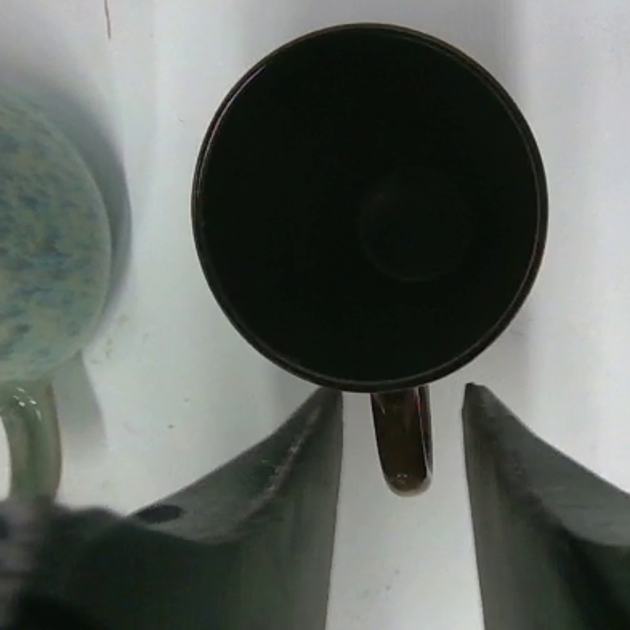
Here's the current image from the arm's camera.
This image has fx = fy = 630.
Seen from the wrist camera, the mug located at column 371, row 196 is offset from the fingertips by 1.0 cm to the left.
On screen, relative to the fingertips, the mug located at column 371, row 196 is higher.
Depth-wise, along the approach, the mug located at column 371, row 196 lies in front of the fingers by 6.8 cm.
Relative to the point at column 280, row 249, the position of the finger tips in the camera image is lower.
